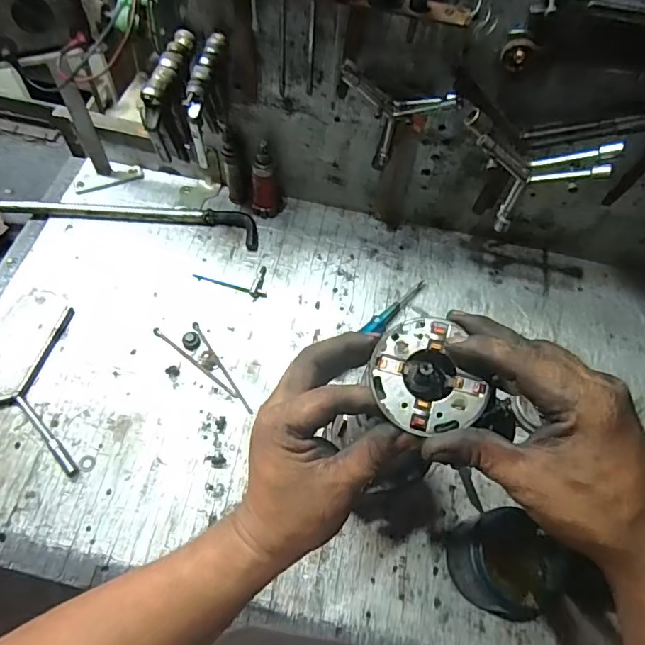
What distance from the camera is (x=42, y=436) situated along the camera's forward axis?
59.3 centimetres

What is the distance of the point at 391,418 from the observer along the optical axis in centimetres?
31.4

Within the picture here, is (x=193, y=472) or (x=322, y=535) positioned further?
(x=193, y=472)

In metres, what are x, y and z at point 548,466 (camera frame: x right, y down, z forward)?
(0.122, 0.077, 0.276)

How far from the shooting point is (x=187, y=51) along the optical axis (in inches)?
21.94

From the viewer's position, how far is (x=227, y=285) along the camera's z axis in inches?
27.84

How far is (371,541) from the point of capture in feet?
1.87

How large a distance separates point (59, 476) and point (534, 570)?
1.730ft

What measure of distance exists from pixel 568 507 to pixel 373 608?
34.8 cm

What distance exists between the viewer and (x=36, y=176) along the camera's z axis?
2.710 feet

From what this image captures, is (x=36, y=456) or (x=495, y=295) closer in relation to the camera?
(x=36, y=456)

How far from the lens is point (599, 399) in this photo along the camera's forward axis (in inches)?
10.41

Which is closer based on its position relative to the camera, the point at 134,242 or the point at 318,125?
the point at 318,125

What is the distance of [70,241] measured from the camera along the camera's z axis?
28.65 inches

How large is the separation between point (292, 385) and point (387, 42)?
39.6 cm

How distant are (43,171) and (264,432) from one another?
2.463 feet

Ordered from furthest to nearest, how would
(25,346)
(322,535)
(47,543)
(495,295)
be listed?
1. (495,295)
2. (25,346)
3. (47,543)
4. (322,535)

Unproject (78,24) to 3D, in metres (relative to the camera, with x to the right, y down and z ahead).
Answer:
(-0.284, -0.346, 0.556)

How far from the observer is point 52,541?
545 millimetres

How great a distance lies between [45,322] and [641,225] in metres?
0.82

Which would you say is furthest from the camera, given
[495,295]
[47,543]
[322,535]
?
[495,295]

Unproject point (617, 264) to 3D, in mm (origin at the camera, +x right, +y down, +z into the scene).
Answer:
(436, -86, 747)

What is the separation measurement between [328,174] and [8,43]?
418 mm
